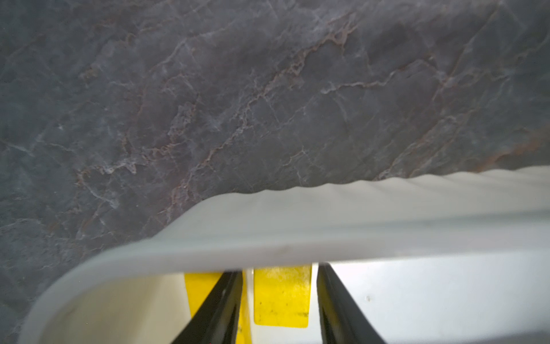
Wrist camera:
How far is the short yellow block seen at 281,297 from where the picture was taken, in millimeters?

~107 mm.

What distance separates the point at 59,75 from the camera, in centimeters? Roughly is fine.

~10 cm.

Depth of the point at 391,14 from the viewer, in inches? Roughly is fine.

~3 in.

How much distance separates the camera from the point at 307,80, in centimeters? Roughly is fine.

~9 cm.

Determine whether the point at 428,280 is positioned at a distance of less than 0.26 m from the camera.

Yes.

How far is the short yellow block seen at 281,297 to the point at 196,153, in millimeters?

~88 mm.

